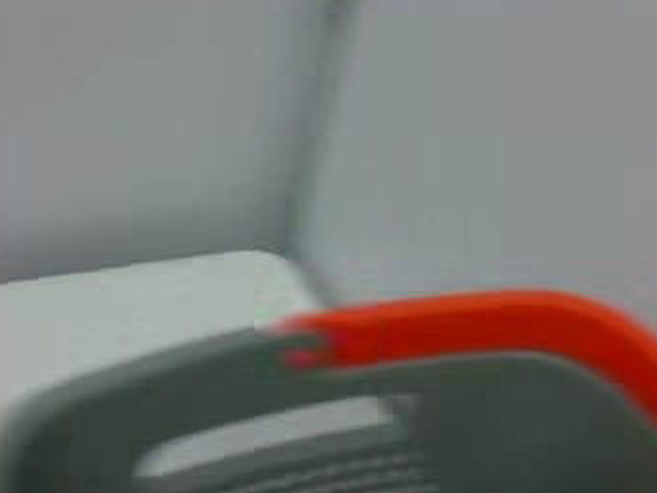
the spot at pixel column 553, row 20 vs the orange handle @ column 563, row 343 closest: the orange handle @ column 563, row 343
distance the spot at pixel column 56, row 480 to the orange handle @ column 563, row 343: 7.8 inches
measured depth of the spot at pixel column 56, row 480: 15.1 inches
farther from camera (the spot at pixel column 37, row 10 vs the spot at pixel column 274, row 137): the spot at pixel column 274, row 137
true distance the spot at pixel column 37, row 10 to the spot at pixel column 274, row 137: 7.1 inches
